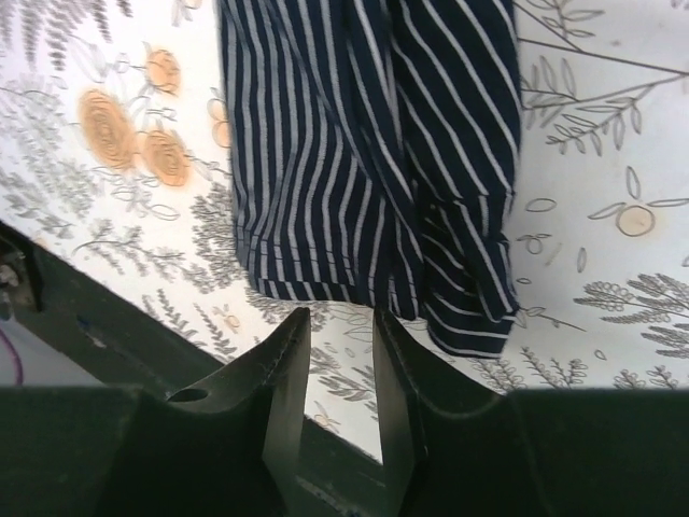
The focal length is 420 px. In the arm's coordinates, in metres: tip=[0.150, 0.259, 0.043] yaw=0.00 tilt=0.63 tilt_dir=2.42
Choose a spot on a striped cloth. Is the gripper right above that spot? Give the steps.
Striped cloth: pixel (374, 110)
Going straight down, the gripper lands at: (378, 279)
Offset right in the image ≈ 0.009 m
Offset up in the image ≈ 0.070 m
Image right, in the arm's axes = (cos(yaw), sin(yaw)) = (cos(0.00), sin(0.00)) = (1.000, 0.000)
Image up, in the arm's axes = (-sin(yaw), cos(yaw)) = (0.000, 1.000)
Move = offset right × image right + offset up × image up = 0.009 × (1.000, 0.000) + 0.070 × (0.000, 1.000) = (0.009, 0.070) m
New position = tip + move = (0.150, 0.259) + (0.009, 0.070) = (0.159, 0.329) m
Length of the move = √(0.009² + 0.070²) = 0.071 m
Lined up (within 0.02 m)? 0.071 ≥ 0.02, so no
